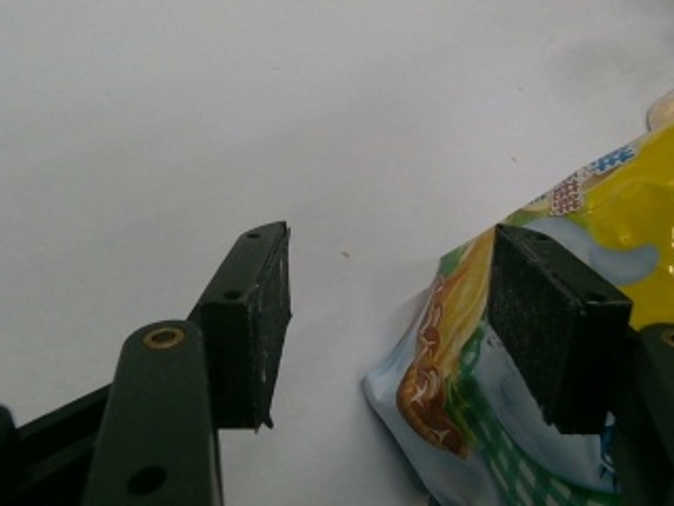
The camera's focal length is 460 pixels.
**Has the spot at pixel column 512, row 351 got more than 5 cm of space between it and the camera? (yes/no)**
yes

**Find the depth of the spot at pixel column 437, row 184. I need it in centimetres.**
21.4 cm from the camera.

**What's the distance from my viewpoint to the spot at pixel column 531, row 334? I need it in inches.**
About 3.2 in from the camera.

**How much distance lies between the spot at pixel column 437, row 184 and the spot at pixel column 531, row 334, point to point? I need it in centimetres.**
Somewhere around 14.1 cm.

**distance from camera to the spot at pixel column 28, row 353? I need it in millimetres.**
The camera is 130 mm from the spot at pixel column 28, row 353.

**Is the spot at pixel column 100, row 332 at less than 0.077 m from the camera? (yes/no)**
no

